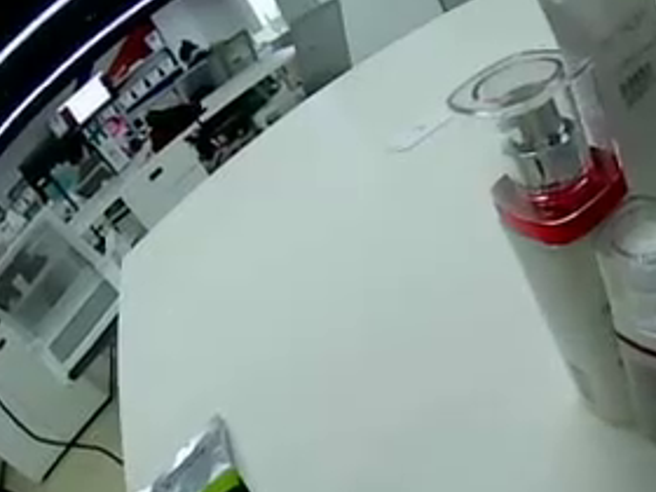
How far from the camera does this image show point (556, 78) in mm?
123

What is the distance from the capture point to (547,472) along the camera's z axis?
7.71 inches

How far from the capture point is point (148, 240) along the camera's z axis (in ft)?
3.365

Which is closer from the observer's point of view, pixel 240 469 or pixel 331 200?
pixel 240 469

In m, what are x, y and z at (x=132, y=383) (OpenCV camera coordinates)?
(-0.245, 0.151, 0.549)

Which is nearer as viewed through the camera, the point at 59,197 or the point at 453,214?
the point at 453,214

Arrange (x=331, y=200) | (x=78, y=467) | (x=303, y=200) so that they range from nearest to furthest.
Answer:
(x=331, y=200) → (x=303, y=200) → (x=78, y=467)

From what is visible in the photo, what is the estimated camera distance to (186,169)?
2.340m

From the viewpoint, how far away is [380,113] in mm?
738

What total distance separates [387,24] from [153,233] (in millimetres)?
2351

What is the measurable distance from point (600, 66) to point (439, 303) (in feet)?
0.733

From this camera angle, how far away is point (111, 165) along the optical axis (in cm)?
306.7

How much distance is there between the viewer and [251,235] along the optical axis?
643 millimetres

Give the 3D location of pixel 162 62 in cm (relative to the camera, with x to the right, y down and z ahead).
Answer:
(-182.5, -190.3, 474.2)

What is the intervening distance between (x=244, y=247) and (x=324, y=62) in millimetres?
1784

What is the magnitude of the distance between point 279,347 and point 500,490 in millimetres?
240

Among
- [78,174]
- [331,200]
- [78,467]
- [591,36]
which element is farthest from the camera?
[78,174]

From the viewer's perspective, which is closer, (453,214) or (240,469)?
(240,469)

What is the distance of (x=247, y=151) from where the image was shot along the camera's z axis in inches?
41.86

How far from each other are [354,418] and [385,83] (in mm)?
709

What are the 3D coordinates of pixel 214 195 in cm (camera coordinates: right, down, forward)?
(-22.0, -9.7, 92.6)

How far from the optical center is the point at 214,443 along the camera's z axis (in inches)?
14.18

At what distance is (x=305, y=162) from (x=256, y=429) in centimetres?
47.2
